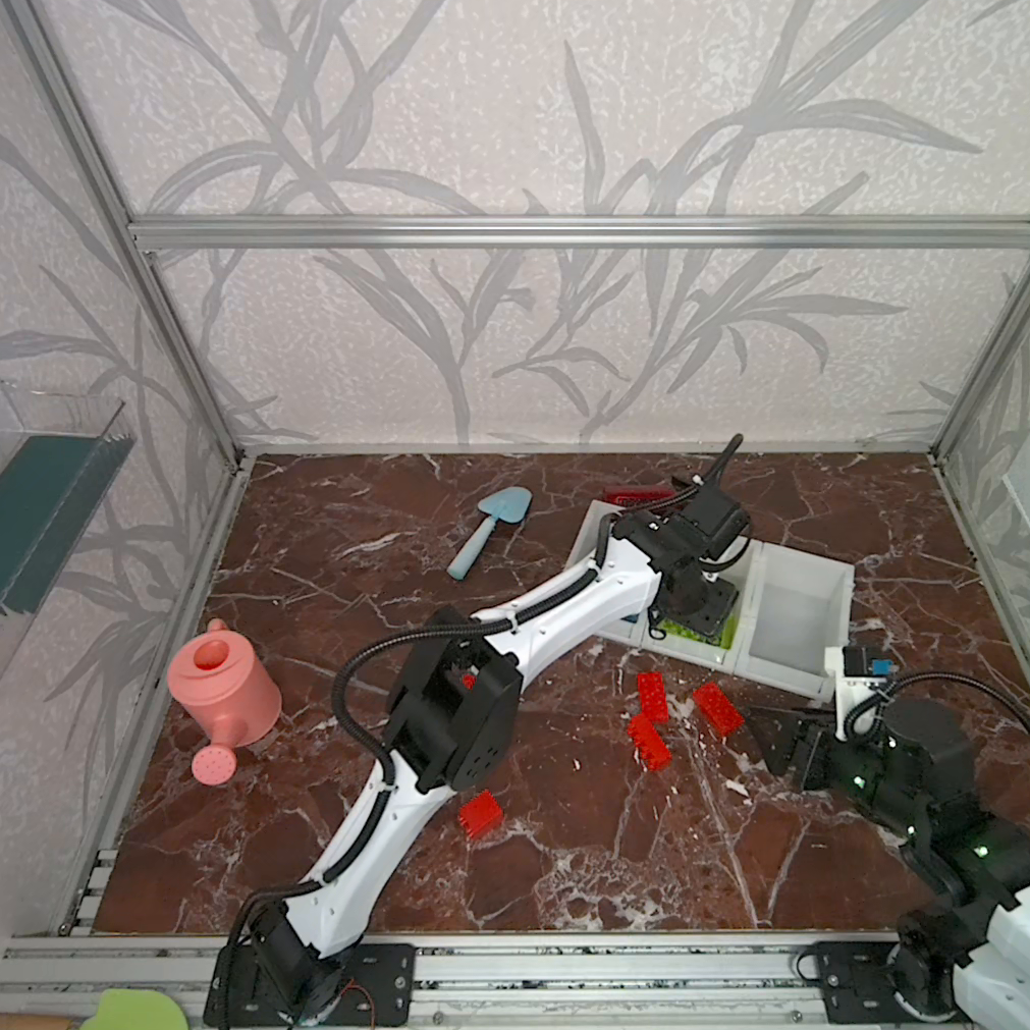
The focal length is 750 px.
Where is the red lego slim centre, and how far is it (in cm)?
(647, 739), 89.4 cm
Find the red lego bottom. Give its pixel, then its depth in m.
(482, 814), 0.840 m
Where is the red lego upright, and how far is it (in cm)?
(654, 705), 92.9 cm
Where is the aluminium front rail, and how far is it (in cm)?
(512, 983), 76.4 cm
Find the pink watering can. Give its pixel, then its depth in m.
(219, 672), 0.850 m
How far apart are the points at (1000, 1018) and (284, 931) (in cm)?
59.3
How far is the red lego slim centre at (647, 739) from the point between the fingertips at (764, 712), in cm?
15.0
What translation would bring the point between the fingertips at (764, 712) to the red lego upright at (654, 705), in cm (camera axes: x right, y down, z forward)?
-10.5, 2.0, 11.1
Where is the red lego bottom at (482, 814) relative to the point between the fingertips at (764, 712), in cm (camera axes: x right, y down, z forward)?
-31.0, 12.0, 2.2
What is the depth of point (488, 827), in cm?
84.3
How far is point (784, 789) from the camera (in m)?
0.881
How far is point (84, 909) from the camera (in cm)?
81.4
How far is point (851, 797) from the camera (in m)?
0.702
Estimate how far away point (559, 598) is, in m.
0.618
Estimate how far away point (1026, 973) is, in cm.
55.2
